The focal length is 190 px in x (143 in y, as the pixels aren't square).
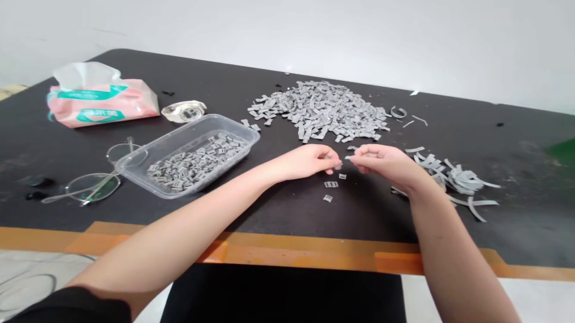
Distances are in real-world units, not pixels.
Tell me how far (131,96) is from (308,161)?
36.1 centimetres

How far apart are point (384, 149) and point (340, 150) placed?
4.14 inches

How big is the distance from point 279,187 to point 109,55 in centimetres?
59.2

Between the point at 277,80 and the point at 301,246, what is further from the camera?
the point at 277,80

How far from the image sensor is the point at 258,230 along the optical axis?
11.44 inches

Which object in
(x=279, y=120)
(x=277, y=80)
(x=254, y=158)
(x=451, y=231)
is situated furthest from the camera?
(x=277, y=80)

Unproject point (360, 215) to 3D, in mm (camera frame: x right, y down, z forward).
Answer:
(122, 118, 311)

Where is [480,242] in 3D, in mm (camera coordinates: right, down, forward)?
(316, 178, 289)

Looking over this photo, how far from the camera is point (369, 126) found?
41.0 centimetres

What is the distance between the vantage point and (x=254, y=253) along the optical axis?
27.4 centimetres

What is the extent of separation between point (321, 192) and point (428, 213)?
155 mm

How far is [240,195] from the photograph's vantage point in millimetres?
243

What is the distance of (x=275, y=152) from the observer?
371 millimetres

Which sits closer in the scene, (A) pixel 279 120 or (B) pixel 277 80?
(A) pixel 279 120

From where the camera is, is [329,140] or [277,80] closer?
[329,140]

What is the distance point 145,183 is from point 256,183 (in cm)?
14.3

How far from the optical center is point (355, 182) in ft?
1.111

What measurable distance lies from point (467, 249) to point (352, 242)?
14.0 cm

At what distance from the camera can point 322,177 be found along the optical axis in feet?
1.115

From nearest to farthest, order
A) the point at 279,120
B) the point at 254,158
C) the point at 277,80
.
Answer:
the point at 254,158 → the point at 279,120 → the point at 277,80

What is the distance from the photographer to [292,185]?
0.330 m

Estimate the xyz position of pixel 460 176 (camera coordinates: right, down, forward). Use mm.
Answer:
(347, 41, 340)

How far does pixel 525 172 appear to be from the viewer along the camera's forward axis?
14.59 inches
